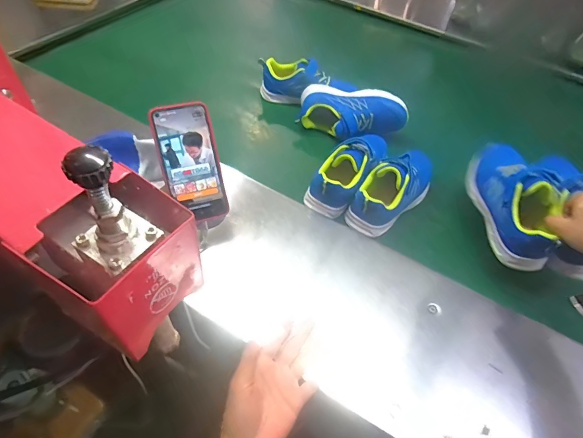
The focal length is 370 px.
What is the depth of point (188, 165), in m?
0.506
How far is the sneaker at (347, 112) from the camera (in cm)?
72.7
